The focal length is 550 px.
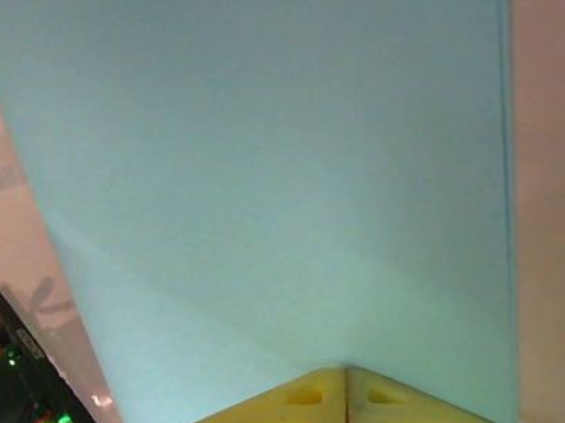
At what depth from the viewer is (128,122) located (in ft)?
0.398

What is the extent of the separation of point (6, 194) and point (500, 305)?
293mm

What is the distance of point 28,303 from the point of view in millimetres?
387

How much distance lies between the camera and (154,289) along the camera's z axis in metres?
0.153

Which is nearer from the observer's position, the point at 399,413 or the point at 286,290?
the point at 399,413

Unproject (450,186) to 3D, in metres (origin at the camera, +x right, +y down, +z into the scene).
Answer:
(0.019, -0.003, 0.059)

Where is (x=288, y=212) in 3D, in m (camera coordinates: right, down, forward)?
(0.001, 0.000, 0.086)

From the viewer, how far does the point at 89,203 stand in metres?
0.171

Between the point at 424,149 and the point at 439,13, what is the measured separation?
0.015 m

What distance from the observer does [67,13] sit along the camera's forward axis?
0.407 feet

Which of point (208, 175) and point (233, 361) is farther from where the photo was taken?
point (233, 361)

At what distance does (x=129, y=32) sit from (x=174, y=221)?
0.041 meters

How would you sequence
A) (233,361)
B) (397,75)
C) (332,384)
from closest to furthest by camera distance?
(397,75) → (332,384) → (233,361)

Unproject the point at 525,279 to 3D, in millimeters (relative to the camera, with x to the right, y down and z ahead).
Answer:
(26, 7, 56)

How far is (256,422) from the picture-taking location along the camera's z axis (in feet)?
0.240

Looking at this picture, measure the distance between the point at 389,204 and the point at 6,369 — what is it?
0.424 metres

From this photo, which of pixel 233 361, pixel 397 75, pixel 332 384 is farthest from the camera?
pixel 233 361

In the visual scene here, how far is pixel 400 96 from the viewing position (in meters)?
0.060

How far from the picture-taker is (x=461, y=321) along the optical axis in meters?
0.066

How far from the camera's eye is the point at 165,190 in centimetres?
12.0

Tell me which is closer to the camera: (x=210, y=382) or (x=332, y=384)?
(x=332, y=384)

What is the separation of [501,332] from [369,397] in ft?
0.084

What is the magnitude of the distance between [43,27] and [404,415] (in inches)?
4.86
